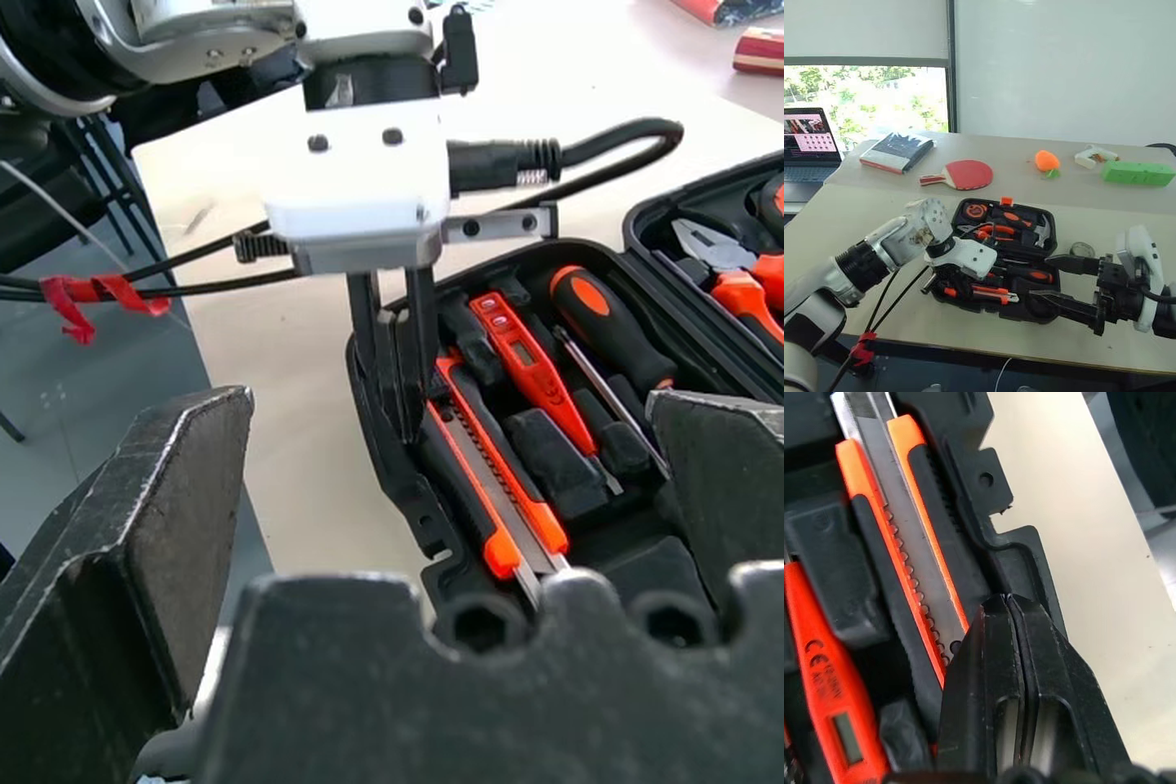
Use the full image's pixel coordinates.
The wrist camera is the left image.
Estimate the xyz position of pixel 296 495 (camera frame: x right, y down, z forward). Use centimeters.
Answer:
(-4.0, 4.3, 27.1)

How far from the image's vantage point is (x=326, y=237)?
0.161 metres

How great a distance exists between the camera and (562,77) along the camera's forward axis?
0.445 meters

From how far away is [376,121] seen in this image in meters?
0.166

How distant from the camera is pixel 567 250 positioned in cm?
30.2

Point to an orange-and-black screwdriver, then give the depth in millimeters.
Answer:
(615, 320), 265 millimeters

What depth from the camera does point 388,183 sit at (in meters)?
0.155

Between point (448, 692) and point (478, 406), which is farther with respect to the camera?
point (478, 406)

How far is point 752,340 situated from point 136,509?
0.782 ft

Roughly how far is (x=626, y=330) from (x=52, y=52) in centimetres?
24.4

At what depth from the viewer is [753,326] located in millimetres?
246

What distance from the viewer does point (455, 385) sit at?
269mm

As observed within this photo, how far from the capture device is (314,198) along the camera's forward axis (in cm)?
15.4

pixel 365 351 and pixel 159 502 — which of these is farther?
pixel 365 351

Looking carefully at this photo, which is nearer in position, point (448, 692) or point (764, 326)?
point (448, 692)

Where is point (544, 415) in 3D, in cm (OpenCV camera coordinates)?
(6.0, 0.9, 25.0)

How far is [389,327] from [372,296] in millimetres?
17

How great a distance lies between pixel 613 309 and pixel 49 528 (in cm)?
24.7
